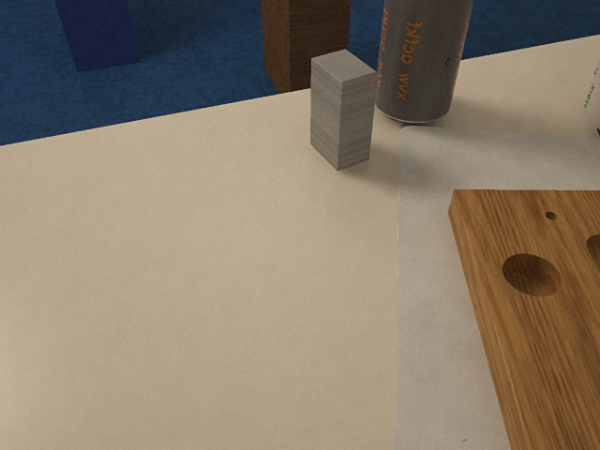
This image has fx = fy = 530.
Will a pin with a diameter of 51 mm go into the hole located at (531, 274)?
no
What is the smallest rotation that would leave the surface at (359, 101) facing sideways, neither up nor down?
about 0 deg
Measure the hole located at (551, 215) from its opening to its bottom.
about 4 mm
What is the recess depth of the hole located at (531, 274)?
about 14 mm
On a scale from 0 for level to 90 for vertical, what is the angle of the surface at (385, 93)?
about 90 deg
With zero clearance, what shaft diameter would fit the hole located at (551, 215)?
about 6 mm
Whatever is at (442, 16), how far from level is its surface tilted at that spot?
about 90 deg
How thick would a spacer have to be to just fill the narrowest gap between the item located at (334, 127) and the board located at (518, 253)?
about 64 mm
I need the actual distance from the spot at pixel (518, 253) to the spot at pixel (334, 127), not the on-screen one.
about 124 mm
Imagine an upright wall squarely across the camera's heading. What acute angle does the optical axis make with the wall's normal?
about 44 deg
